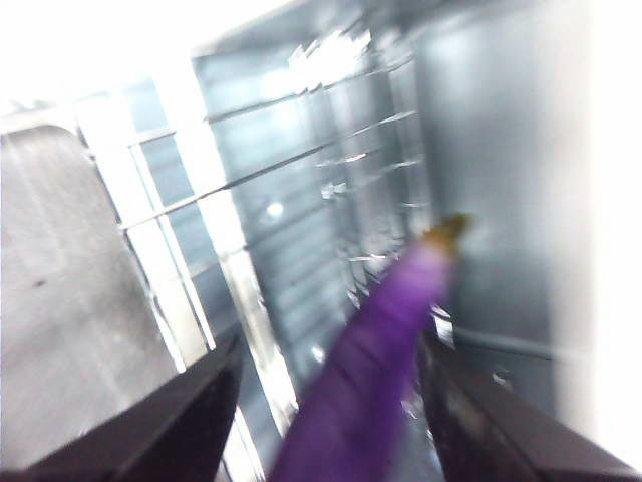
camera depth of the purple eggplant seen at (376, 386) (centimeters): 18
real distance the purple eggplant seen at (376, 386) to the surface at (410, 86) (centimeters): 20
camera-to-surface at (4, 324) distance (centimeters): 18
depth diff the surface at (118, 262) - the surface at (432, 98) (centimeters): -9
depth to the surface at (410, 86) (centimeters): 30
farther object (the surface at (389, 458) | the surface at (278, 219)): surface at (278, 219)
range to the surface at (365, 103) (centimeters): 29
